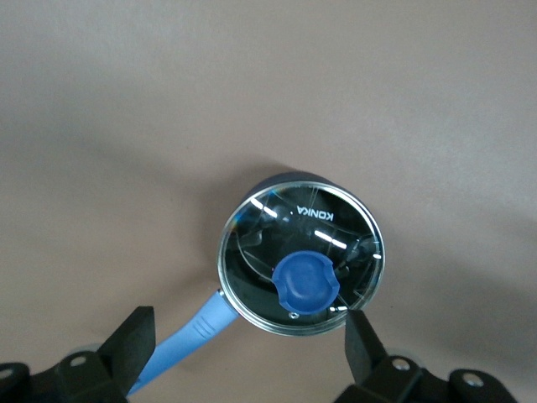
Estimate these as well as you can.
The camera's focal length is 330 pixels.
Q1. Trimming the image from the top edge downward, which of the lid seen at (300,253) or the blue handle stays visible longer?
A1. the blue handle

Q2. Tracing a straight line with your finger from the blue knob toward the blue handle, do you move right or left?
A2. left

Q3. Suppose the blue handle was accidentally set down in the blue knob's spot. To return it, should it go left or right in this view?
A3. left

